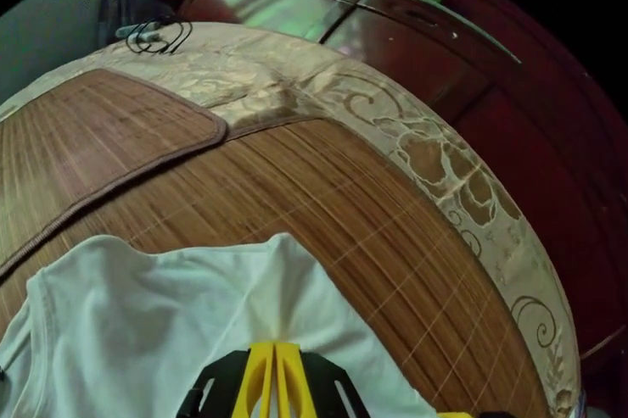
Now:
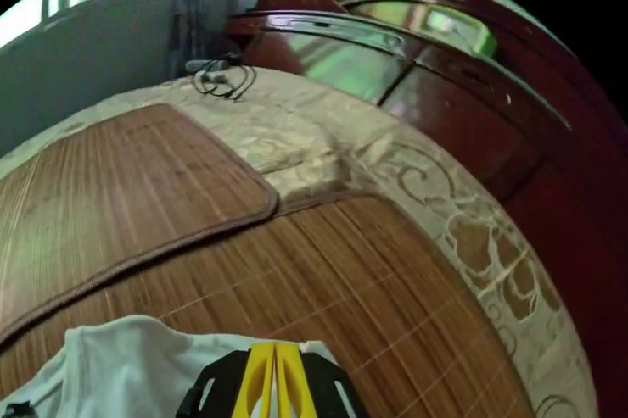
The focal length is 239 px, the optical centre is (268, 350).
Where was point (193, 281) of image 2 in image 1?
[151, 206]
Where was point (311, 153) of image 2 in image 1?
[255, 86]
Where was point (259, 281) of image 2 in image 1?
[218, 196]
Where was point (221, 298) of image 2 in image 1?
[181, 216]
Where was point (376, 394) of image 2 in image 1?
[353, 287]
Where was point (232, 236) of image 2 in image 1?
[185, 162]
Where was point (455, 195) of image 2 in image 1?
[403, 116]
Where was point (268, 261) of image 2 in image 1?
[225, 178]
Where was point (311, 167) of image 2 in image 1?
[256, 98]
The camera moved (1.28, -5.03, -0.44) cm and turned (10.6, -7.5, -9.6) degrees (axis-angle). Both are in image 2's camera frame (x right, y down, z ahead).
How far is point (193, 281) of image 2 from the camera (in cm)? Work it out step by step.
In image 1: (151, 206)
Lens distortion: too large to triangulate
Depth ≈ 25.4 cm
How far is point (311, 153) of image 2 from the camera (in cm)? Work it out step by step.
In image 1: (255, 86)
Lens distortion: too large to triangulate
Depth ≈ 37.2 cm
